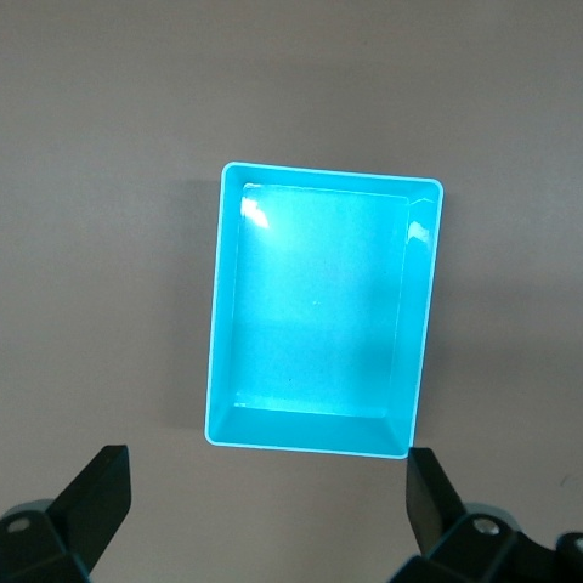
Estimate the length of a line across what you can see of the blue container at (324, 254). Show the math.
Real span ≈ 24.6 cm
Edges: (213, 302), (426, 320)
Span in the image = √((426 - 213)² + (320 - 302)²) = 214 px
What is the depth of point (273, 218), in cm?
61.4
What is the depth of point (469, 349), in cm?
63.8
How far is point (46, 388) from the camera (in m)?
0.638
